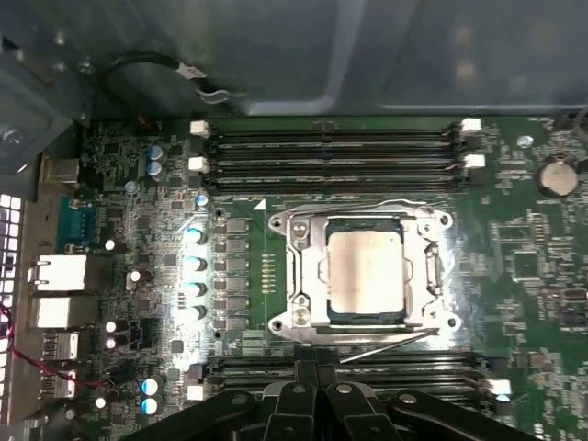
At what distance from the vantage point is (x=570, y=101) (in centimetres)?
20.4

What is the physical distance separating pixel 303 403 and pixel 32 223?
155 mm

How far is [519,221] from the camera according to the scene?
0.207 meters

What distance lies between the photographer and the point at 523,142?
0.698 feet

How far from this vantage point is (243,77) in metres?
0.183

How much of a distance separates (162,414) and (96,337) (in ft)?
0.177

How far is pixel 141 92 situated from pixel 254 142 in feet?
0.211

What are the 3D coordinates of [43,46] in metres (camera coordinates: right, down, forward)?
(-0.096, -0.070, 0.139)

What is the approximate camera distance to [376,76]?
179 millimetres

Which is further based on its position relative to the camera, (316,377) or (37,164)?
(37,164)

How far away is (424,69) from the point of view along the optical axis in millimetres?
173

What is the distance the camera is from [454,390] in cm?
18.9

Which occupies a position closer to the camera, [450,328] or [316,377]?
[316,377]

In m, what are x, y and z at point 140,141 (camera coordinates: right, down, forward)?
(-0.090, -0.049, 0.213)

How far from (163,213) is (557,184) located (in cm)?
22.4

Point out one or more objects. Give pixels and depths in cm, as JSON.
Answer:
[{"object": "metal-framed socket", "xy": [296, 276], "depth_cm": 19.7}, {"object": "cpu", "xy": [366, 272], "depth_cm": 19.4}]

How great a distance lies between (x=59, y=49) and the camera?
147mm

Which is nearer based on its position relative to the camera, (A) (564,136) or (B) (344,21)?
(B) (344,21)
